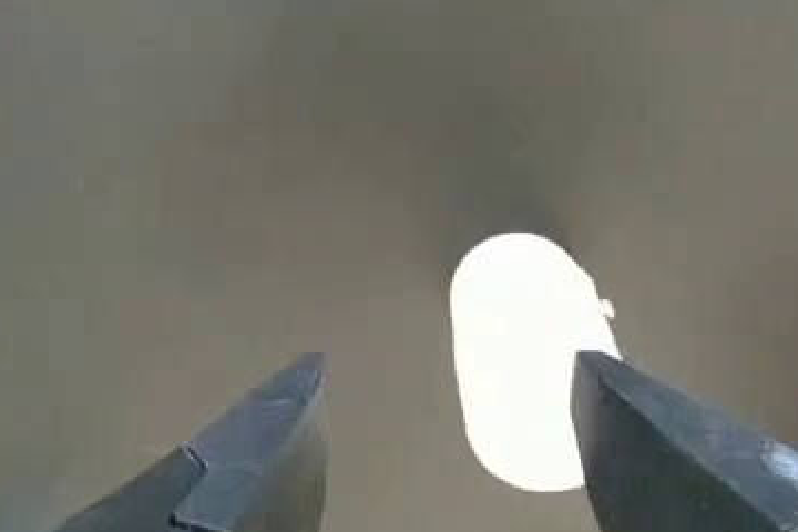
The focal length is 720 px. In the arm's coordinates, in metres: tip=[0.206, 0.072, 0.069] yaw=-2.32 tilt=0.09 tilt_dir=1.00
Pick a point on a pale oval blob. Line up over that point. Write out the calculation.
Pale oval blob: at (528, 313)
Spot straight below the gripper: (473, 237)
Error right in the image ≈ 0.014 m
Error up in the image ≈ -0.017 m
Image right, in the arm's axes = (cos(yaw), sin(yaw)) = (cos(-2.32), sin(-2.32)) = (-0.681, -0.732)
Image up, in the arm's axes = (-sin(yaw), cos(yaw)) = (0.732, -0.681)
Move = error right · image right + error up · image up = 0.014 · (-0.681, -0.732) + (-0.017) · (0.732, -0.681) = (-0.022, 0.001) m
New position = tip + move = (0.206, 0.072) + (-0.022, 0.001) = (0.184, 0.073) m
Length of the move = √((-0.022)² + 0.001²) = 0.022 m
Lined up before the move (within 0.02 m)? 0.022 ≥ 0.02, so no
